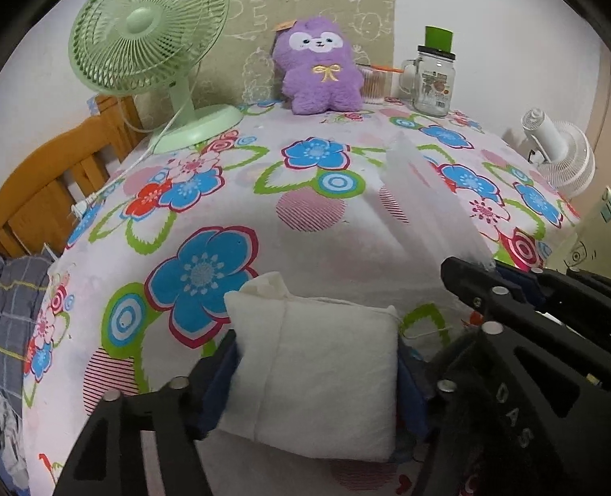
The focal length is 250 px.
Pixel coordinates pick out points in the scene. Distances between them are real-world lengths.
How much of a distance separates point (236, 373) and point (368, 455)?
6.2 cm

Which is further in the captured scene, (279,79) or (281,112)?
(279,79)

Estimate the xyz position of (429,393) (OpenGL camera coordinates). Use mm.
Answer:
(39, -45, -60)

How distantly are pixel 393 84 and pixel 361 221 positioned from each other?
1.518ft

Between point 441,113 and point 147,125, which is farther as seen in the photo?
point 147,125

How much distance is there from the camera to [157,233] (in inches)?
7.43

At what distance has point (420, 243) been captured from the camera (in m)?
0.164

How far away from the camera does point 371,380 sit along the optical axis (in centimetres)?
8.1

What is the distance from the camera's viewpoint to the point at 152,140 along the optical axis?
33.2 centimetres

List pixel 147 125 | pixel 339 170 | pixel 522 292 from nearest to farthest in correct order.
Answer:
pixel 522 292
pixel 339 170
pixel 147 125

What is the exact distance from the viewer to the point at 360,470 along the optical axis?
76 mm

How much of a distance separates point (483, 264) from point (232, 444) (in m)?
0.155

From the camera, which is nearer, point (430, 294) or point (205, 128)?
point (430, 294)

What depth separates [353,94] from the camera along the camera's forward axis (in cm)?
35.0

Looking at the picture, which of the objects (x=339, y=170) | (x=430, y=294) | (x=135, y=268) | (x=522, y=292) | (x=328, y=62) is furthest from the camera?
(x=328, y=62)

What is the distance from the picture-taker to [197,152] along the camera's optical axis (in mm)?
297

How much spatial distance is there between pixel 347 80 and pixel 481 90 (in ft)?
1.511

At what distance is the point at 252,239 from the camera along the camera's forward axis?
175 millimetres

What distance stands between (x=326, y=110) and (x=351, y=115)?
1.74 inches

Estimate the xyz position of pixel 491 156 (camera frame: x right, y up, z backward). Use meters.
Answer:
(0.274, 0.145, -0.276)

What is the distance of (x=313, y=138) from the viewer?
0.949ft

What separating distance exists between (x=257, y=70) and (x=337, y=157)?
13.13 inches

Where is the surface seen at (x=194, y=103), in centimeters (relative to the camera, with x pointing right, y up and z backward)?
(-23.3, 31.1, -42.3)
